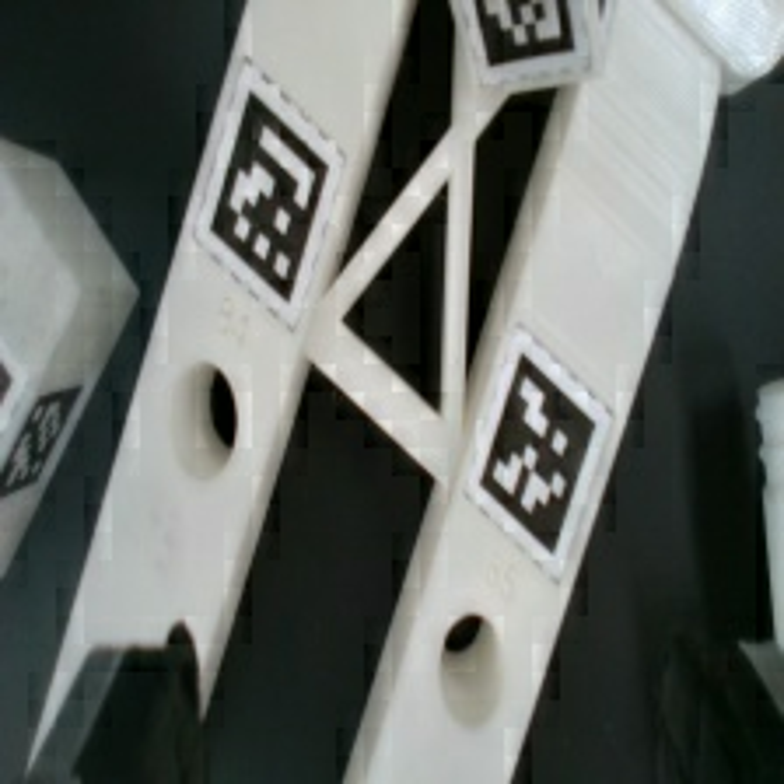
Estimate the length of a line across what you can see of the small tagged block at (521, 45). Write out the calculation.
Physical size ≈ 2.9 cm
Edges: (467, 45), (603, 45)
Apparent size = 603 - 467 = 136 px
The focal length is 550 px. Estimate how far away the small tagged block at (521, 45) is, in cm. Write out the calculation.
Distance from the camera = focal length × physical size / apparent size = 550 × 2.9 / 136 = 11.7 cm
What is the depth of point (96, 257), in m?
0.14
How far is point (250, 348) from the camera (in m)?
0.13
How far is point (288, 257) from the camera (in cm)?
12.6
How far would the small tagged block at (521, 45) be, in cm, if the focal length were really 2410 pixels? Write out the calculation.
Distance from the camera = focal length × physical size / apparent size = 2410 × 2.9 / 136 = 51.4 cm
